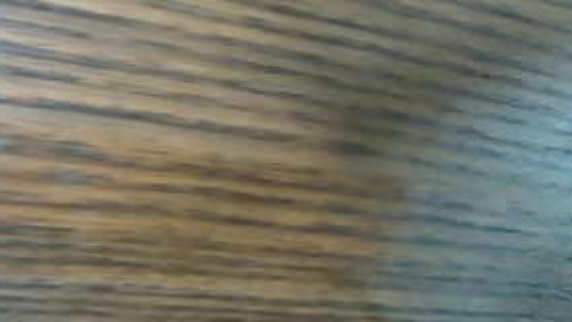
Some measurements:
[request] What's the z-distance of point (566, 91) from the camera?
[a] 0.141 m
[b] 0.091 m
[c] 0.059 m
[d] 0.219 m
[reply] [b]
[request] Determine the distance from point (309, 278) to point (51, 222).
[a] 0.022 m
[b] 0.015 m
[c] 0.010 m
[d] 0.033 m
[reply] [d]
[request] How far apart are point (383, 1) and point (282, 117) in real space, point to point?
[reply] 0.020 m.
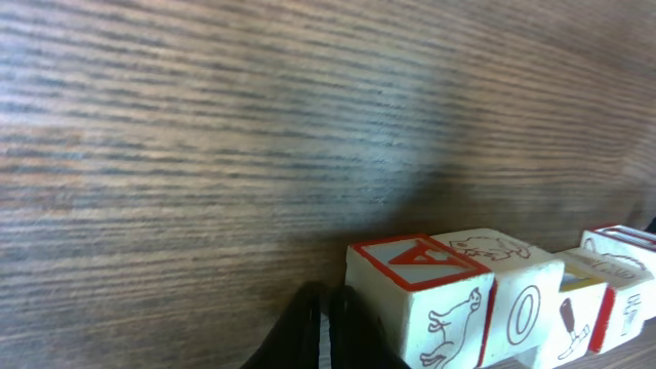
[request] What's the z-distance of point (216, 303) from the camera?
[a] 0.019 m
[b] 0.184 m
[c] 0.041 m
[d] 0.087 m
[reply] [d]
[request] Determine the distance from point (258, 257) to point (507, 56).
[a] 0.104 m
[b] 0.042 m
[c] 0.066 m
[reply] [a]
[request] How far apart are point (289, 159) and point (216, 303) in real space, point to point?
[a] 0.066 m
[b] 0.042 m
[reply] [b]
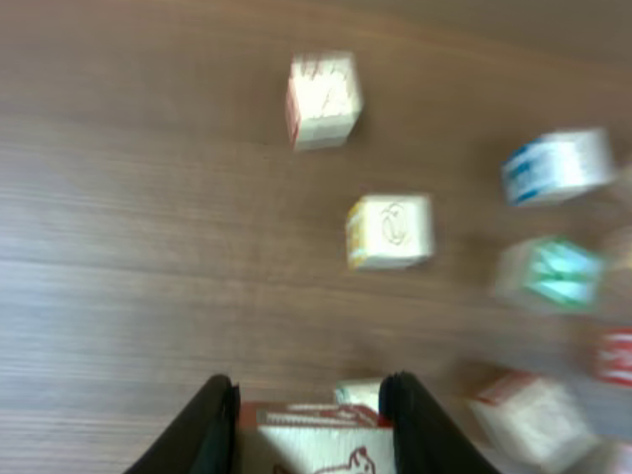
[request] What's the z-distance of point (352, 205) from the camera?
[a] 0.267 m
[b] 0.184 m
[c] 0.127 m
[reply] [a]
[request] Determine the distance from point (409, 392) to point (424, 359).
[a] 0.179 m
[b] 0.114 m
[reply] [a]
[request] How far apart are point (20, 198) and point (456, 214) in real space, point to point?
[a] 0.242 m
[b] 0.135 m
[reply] [a]
